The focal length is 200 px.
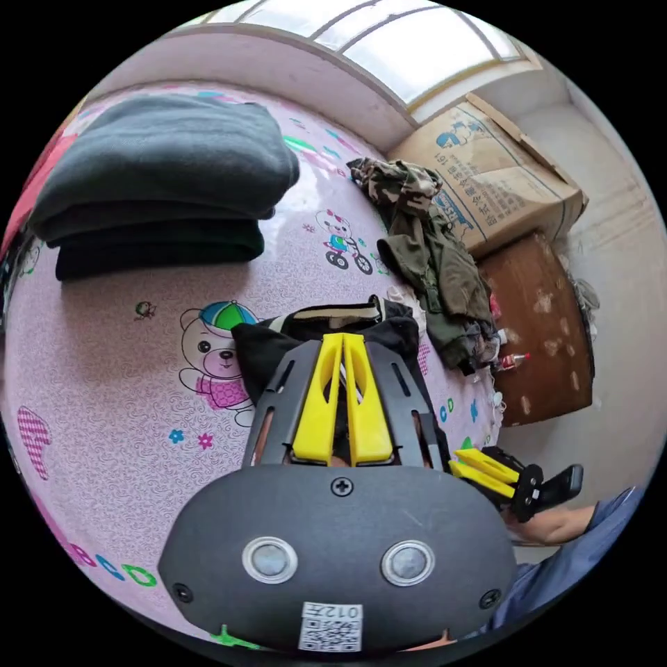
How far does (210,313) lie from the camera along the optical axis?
21.0cm

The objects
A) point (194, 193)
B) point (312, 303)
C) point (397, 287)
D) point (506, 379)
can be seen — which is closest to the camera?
point (194, 193)

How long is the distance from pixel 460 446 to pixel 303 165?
97.2 centimetres

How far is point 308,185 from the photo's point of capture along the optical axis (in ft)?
1.36

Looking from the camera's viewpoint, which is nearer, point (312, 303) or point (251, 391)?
point (251, 391)

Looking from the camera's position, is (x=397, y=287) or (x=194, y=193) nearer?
(x=194, y=193)

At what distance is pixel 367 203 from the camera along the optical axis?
58.3 centimetres

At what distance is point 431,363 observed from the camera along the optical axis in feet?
1.60

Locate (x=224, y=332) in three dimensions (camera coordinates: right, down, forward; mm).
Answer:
(-138, -8, 215)

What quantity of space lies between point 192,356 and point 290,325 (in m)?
0.13

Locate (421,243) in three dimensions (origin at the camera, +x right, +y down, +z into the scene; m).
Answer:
(0.261, -0.295, 0.533)

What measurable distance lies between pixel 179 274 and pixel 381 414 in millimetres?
273

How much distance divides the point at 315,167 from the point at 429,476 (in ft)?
2.40

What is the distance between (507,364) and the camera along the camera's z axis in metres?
0.85

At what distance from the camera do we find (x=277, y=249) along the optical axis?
0.30 m

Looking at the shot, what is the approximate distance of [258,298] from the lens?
0.839 feet

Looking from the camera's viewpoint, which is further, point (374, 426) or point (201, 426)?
point (201, 426)

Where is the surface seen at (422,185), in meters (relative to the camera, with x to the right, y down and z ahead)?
(0.289, -0.517, 0.503)

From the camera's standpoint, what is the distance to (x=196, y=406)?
0.17 meters

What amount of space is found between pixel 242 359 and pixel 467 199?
4.378 feet

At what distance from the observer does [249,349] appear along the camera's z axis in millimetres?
203

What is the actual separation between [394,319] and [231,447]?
0.33 meters

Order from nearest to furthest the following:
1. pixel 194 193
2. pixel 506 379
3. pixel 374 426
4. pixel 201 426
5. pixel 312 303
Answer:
1. pixel 374 426
2. pixel 194 193
3. pixel 201 426
4. pixel 312 303
5. pixel 506 379
